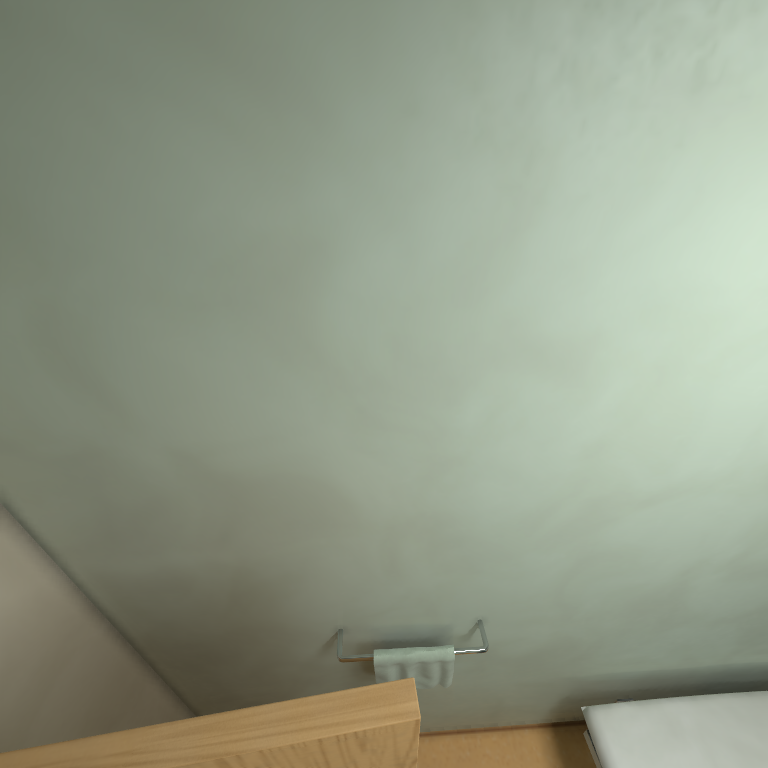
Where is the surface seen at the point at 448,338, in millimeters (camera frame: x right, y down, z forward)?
(122, -86, 620)

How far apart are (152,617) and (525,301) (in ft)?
4.733

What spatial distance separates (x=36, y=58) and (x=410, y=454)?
32.70 inches

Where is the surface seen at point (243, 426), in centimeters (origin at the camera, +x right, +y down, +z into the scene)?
(-30.0, 9.1, 70.2)

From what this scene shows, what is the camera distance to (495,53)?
422 mm

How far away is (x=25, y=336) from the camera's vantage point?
58.1 cm

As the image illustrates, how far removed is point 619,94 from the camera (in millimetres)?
449

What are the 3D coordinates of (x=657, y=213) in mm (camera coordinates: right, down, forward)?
(439, -274, 527)

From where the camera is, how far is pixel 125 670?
112.9 cm

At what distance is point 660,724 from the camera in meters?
1.354

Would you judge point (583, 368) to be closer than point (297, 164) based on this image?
No

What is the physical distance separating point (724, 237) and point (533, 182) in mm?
353

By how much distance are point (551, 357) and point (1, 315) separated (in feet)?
3.254

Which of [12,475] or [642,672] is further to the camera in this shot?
[642,672]

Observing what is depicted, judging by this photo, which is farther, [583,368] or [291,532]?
[291,532]

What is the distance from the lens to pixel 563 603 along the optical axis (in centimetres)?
114.7

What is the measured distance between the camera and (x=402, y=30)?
1.338 ft

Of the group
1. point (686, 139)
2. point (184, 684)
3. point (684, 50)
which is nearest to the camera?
point (684, 50)

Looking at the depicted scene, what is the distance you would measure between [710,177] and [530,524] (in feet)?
2.706

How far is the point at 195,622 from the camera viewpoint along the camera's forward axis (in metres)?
1.100

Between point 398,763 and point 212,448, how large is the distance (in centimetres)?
61.6

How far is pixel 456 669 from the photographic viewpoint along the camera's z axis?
4.558 ft

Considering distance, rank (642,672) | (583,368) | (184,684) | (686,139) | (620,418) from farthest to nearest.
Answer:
(642,672) → (184,684) → (620,418) → (583,368) → (686,139)
